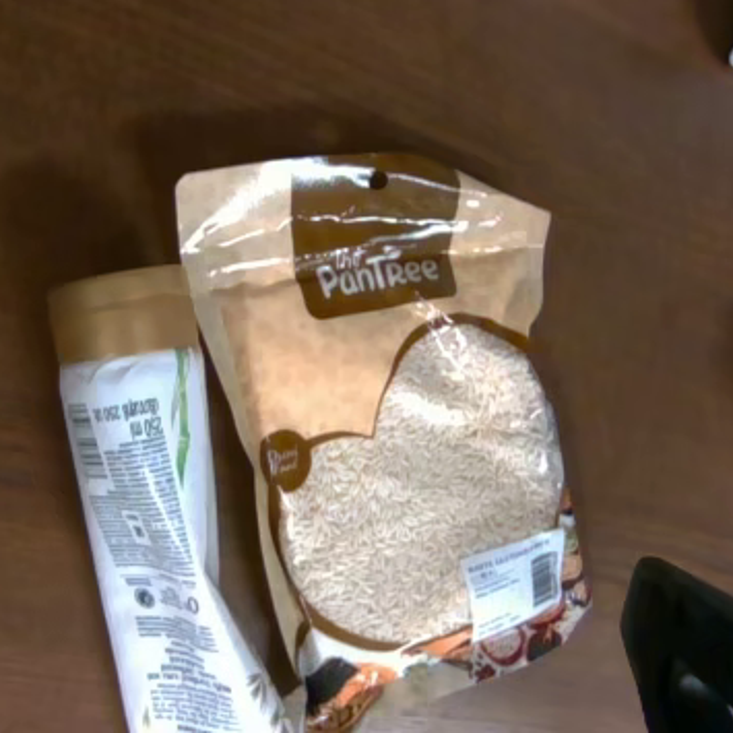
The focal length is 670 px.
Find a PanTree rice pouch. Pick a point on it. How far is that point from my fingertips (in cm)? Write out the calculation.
Where the fingertips would meet: pixel (290, 600), depth ≈ 9.5 cm
PanTree rice pouch: pixel (362, 259), depth ≈ 27.3 cm
Forward = object depth − fingertip depth = 27.3 − 9.5 = 17.8 cm
Right of the fingertips ≈ 2.8 cm
Down from the fingertips ≈ -7.6 cm
Distance = √(forward² + right² + down²) = √(17.8² + 2.8² + (-7.6)²) = 19.6 cm
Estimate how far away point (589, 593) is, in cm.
32.4
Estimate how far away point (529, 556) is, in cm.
28.4
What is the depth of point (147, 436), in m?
0.210
